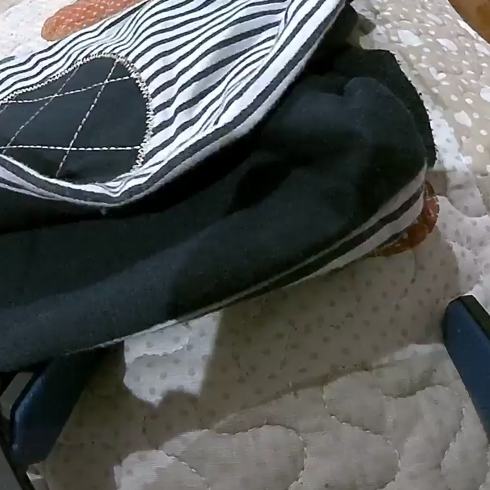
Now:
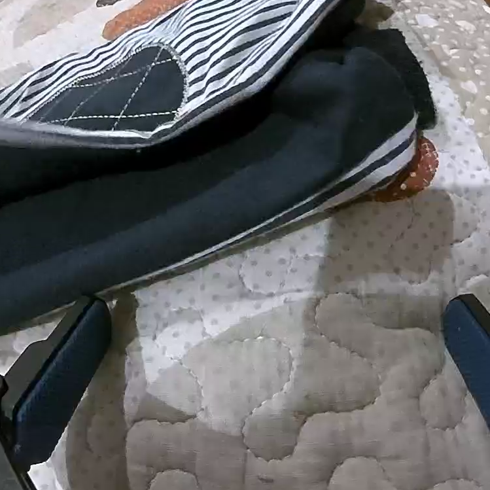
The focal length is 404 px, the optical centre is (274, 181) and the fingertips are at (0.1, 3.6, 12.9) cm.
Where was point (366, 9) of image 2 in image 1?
[355, 26]
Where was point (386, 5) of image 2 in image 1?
[366, 17]
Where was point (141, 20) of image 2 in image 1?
[86, 19]
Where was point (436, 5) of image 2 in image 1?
[416, 19]
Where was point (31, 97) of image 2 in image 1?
out of view
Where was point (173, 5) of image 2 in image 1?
[123, 3]
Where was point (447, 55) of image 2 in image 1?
[436, 81]
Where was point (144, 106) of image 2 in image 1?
[98, 136]
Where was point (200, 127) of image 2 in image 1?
[179, 179]
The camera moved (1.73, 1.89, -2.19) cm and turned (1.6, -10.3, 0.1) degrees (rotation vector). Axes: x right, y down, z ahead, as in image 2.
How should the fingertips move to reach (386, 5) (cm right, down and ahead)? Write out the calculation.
Same point in image 1: (366, 17)
Lens distortion: too large to triangulate
Estimated depth ≈ 20.2 cm
Right of the camera ≈ 6.2 cm
Down from the camera ≈ -9.7 cm
From the fingertips = (right, down, depth) - fingertips = (6.2, -9.7, 20.2) - (0.1, 3.6, 12.9) = (6.1, -13.3, 7.3) cm
Between the fingers? no
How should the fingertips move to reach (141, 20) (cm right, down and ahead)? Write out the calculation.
Same point in image 1: (86, 19)
Lens distortion: too large to triangulate
Estimated depth ≈ 24.9 cm
Right of the camera ≈ -9.1 cm
Down from the camera ≈ -11.0 cm
From the fingertips = (right, down, depth) - fingertips = (-9.1, -11.0, 24.9) - (0.1, 3.6, 12.9) = (-9.2, -14.6, 12.0) cm
Between the fingers? no
